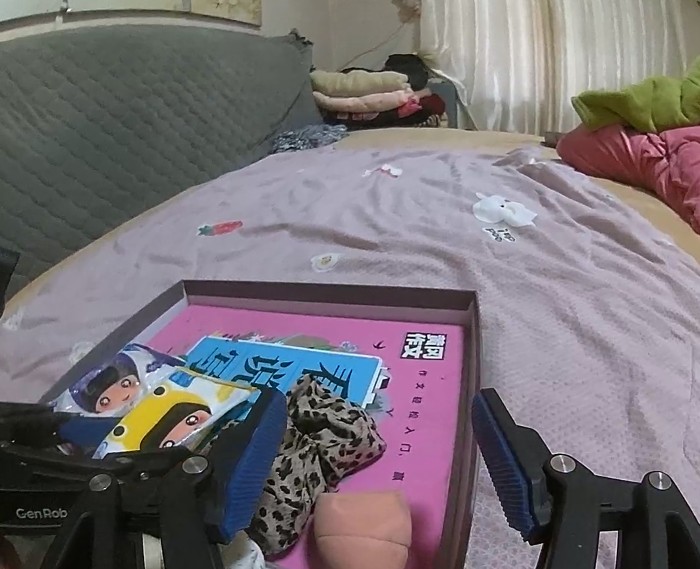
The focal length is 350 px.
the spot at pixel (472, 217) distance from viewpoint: 44.6 centimetres.
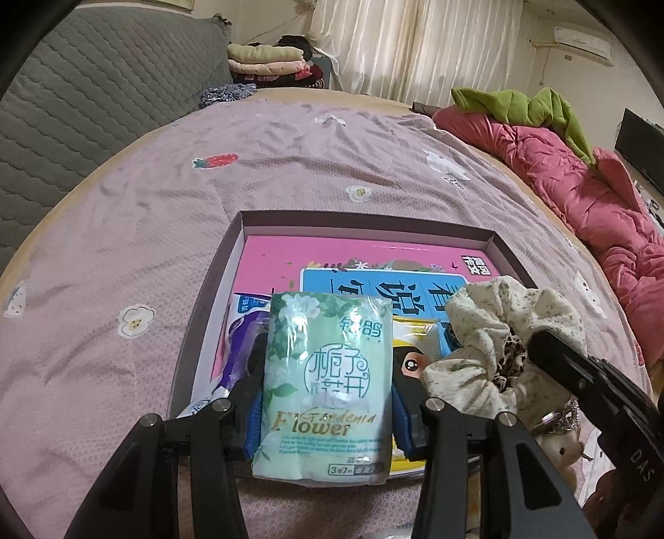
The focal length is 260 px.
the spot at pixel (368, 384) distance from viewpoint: 8.9 centimetres.
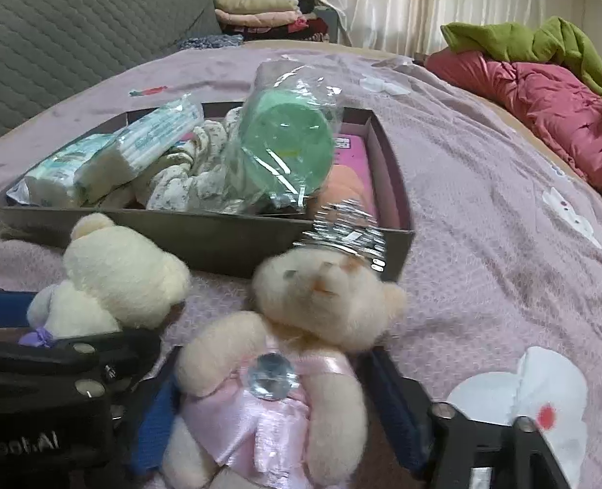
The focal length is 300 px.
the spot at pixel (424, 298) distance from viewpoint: 13.5 centimetres.
